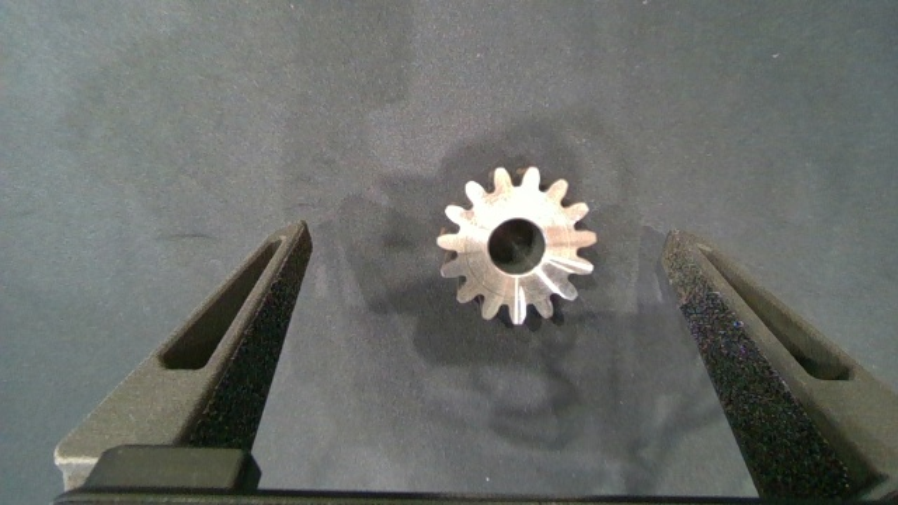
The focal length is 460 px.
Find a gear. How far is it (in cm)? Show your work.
Position in the image: (515, 243)
Edge pixels: (444, 248), (595, 242)
Apparent size = sqrt((595 - 444)^2 + (248 - 242)^2) = 151 px
True size: about 4.1 cm
Depth = focal length * true size / apparent size = 460 * 4.1 / 151 = 12.5 cm
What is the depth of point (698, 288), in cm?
10.5
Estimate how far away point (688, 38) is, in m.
0.135
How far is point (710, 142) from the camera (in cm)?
13.9
